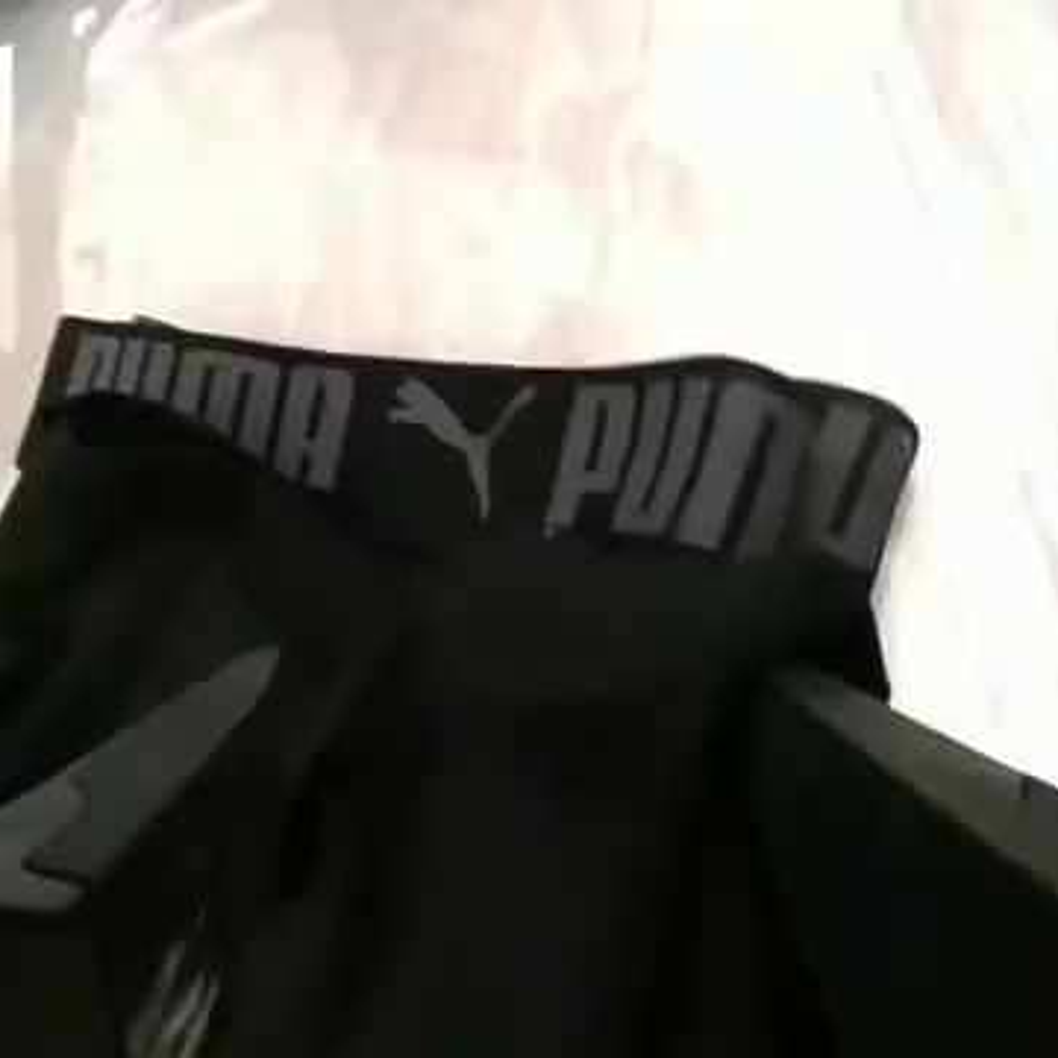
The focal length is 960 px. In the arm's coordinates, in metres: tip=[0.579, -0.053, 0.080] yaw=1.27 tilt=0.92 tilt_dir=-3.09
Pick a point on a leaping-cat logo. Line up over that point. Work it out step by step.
Leaping-cat logo: at (465, 442)
Spot straight below the gripper: (653, 816)
Offset right in the image: about -0.023 m
Offset up in the image: about 0.068 m
Image right, in the arm's axes = (cos(yaw), sin(yaw)) = (cos(1.27), sin(1.27)) = (0.296, 0.955)
Image up, in the arm's axes = (-sin(yaw), cos(yaw)) = (-0.955, 0.296)
Move = offset right * image right + offset up * image up = -0.023 * (0.296, 0.955) + 0.068 * (-0.955, 0.296) = (-0.072, -0.002) m
Goal = tip + move = (0.579, -0.053) + (-0.072, -0.002) = (0.507, -0.055) m
Distance to move = sqrt((-0.072)^2 + (-0.002)^2) = 0.072 m
Lined up before the move (within 0.02 m)? 0.072 >= 0.02, so no
